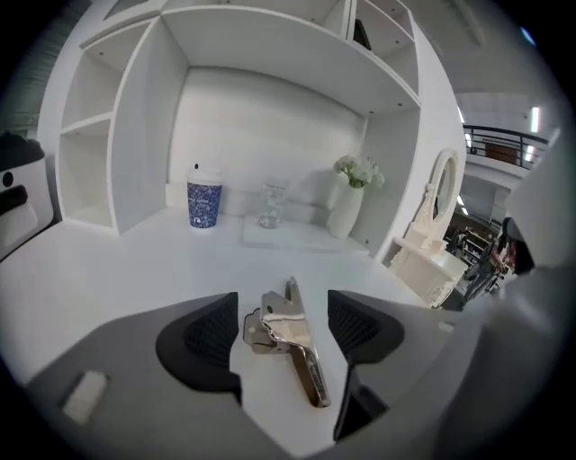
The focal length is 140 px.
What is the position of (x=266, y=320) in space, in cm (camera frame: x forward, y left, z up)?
(10.8, 1.5, -8.5)

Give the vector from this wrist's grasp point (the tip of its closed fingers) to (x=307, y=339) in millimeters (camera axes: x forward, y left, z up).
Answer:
(-2, -15, -55)

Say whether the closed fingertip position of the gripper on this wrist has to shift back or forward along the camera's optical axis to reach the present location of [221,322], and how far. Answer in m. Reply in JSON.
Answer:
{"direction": "back", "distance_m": 0.045}

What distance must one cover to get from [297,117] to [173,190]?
491 millimetres

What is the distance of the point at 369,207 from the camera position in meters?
0.429

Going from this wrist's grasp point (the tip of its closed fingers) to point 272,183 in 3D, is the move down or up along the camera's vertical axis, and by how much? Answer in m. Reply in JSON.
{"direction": "up", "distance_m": 0.165}

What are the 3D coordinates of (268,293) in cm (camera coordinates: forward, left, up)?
(13.9, 1.6, -7.3)

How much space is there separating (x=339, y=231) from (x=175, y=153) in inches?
24.14

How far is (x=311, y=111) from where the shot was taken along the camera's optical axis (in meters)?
0.389

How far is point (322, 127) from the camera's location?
0.419 meters

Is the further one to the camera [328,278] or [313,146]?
[313,146]

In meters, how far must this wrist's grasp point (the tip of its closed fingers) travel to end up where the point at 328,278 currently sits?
0.176

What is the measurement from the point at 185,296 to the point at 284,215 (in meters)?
0.410

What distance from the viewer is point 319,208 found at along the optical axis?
53.0 cm

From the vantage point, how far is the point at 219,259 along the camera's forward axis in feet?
0.765

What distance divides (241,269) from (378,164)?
20.79 inches

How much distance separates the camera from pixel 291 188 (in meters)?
0.489

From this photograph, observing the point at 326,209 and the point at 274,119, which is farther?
the point at 326,209

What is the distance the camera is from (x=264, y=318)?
0.356 ft

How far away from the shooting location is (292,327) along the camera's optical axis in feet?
0.368

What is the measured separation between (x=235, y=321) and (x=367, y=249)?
46.1cm

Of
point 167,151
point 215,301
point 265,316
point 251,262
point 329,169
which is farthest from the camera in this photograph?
point 329,169

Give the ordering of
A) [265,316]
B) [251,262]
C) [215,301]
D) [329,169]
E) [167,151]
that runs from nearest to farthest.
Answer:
1. [215,301]
2. [265,316]
3. [251,262]
4. [167,151]
5. [329,169]

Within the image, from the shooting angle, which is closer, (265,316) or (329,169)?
(265,316)

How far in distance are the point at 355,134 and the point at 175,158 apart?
0.673m

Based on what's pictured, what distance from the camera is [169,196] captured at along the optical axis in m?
0.378

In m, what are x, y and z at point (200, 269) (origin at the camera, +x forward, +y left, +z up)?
(0.198, 0.137, -0.070)
